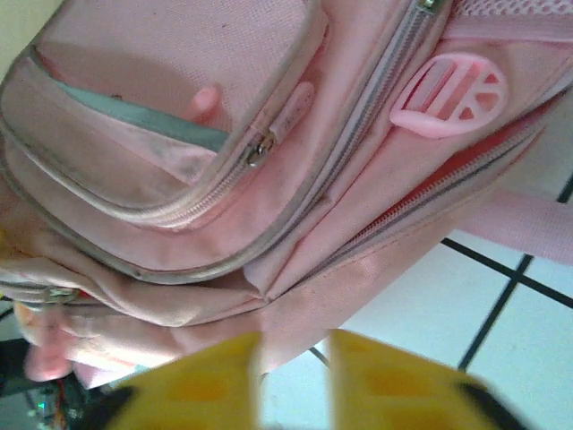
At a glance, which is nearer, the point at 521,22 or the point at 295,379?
the point at 521,22

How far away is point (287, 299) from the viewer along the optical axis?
0.171m

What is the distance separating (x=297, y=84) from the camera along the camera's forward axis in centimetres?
15.0

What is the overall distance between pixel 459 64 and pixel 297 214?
0.087m

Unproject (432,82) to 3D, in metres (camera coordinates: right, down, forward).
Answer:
(0.057, -0.053, 0.137)

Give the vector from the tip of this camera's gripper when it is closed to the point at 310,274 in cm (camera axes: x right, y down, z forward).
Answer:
(0.9, -0.8, 7.4)

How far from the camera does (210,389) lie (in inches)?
2.80

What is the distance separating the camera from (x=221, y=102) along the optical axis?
0.169 metres

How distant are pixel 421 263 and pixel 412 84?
3.77 inches

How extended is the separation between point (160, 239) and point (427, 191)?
0.423 feet

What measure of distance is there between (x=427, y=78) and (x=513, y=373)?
138 millimetres

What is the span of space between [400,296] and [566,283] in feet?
0.245

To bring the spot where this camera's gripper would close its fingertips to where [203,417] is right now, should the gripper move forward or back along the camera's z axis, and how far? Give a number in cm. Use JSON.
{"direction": "back", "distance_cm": 3.6}

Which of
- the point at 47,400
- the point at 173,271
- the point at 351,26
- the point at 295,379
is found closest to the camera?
the point at 351,26

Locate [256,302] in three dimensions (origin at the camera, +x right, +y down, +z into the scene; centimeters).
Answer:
(-1.5, 4.1, 17.4)

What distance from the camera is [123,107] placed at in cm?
16.7

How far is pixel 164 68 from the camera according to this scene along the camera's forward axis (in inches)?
7.60

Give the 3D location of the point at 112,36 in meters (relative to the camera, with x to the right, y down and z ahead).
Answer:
(-0.107, -0.112, 0.216)

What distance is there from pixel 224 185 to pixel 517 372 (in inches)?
6.25

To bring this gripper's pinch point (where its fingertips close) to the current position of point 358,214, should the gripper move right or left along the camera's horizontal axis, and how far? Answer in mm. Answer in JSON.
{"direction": "right", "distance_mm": 29}

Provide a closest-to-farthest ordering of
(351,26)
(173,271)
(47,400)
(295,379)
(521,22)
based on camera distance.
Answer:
(521,22) → (351,26) → (173,271) → (295,379) → (47,400)

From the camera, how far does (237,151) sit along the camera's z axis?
14.7 centimetres

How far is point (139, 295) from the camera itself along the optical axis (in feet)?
0.591

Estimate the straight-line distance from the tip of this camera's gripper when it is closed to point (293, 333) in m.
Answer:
0.085

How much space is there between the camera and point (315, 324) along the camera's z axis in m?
0.173

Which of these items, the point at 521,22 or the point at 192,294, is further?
the point at 192,294
